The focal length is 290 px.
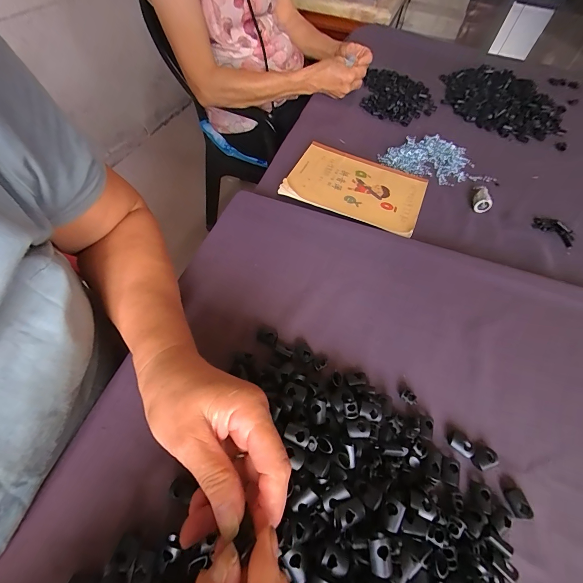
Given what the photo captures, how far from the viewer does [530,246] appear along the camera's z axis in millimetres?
440

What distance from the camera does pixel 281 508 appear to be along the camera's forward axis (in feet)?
0.527

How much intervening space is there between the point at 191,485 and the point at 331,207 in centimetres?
37.3

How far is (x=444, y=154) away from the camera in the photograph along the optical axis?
1.795ft

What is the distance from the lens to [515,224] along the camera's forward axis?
1.528 feet

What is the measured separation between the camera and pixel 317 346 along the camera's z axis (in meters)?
0.308

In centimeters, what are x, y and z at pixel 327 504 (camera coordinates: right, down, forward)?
(2.5, 15.0, 20.3)

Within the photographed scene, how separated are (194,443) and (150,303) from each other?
4.89 inches

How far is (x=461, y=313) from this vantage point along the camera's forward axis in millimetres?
331

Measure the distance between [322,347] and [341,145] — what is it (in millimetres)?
431

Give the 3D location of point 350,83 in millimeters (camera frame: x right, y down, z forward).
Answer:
(124, -436, 605)

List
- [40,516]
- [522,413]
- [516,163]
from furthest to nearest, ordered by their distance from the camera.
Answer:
[516,163] > [522,413] > [40,516]

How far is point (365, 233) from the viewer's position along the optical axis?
15.94 inches

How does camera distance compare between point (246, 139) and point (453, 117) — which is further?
point (246, 139)

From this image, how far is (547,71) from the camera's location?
2.947 ft

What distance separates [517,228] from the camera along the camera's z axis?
461 mm

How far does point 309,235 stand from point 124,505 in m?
0.325

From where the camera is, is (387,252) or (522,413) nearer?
(522,413)

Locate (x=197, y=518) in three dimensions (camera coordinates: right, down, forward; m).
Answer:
(-0.060, 0.145, 0.184)

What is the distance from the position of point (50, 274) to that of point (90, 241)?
0.291 ft

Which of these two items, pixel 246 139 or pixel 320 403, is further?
pixel 246 139

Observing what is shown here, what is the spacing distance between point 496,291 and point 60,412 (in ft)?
1.479

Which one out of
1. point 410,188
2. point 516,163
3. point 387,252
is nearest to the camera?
point 387,252
